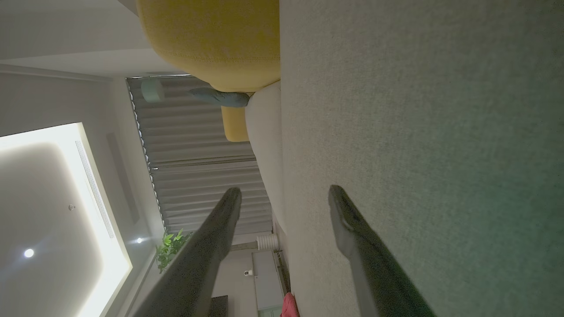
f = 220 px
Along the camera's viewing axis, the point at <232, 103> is 1868 mm out.
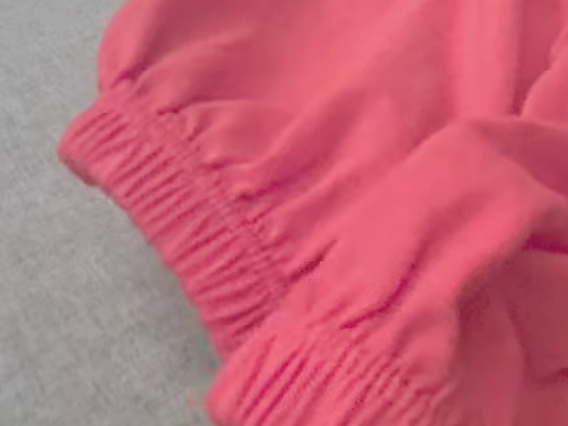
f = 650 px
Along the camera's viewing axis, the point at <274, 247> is 133 mm out.
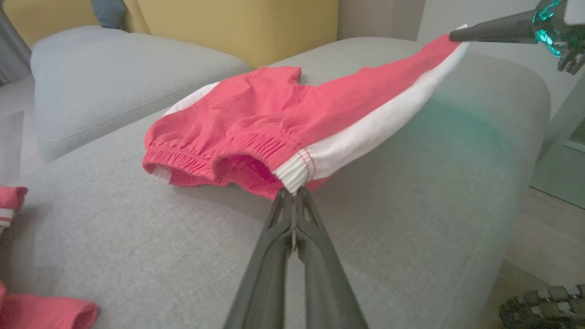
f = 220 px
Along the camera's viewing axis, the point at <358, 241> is 181 mm out.
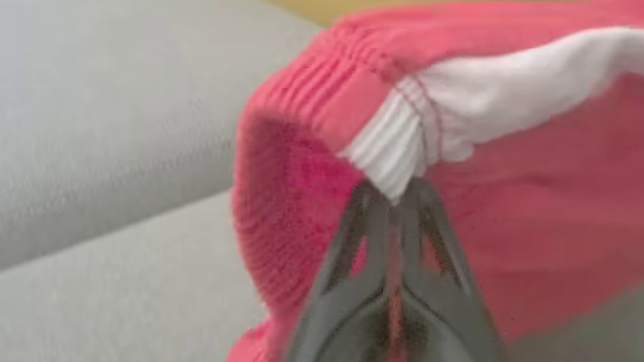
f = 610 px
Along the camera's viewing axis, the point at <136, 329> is 332 mm out.
